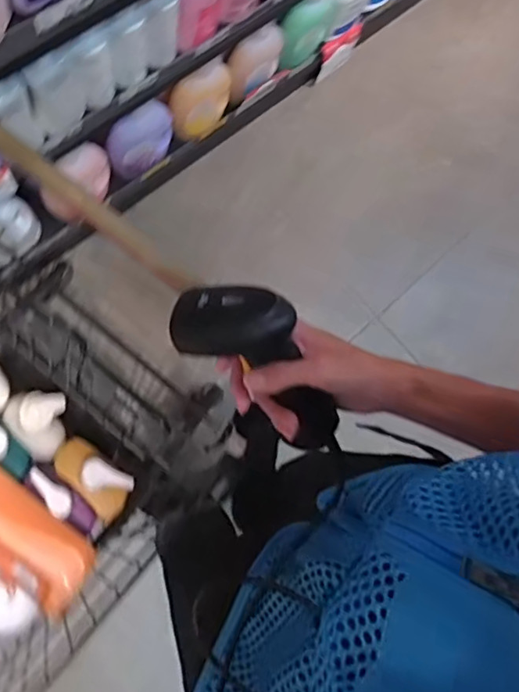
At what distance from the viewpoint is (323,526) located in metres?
0.533

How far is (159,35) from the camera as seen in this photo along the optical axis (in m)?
0.872

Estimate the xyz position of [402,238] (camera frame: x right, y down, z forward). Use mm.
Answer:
(406, -335, 1654)

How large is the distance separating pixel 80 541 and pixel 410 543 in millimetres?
521

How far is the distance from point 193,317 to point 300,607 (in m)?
0.220

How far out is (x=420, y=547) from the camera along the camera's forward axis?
0.337m

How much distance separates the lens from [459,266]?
1700 mm

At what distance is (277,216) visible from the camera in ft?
4.975

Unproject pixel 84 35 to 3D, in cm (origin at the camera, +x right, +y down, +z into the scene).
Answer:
(-27.0, -48.0, 73.4)

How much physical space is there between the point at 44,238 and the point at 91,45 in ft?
1.897

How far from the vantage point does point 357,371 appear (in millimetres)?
447

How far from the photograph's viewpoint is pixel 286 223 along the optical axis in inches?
60.34

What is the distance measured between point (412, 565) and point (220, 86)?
111.4cm

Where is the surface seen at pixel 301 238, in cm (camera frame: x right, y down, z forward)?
(11.2, -31.3, 154.5)

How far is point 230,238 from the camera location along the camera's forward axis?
151.4cm

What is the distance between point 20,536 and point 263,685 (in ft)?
1.214

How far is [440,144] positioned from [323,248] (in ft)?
1.591

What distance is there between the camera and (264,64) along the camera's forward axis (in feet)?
4.070
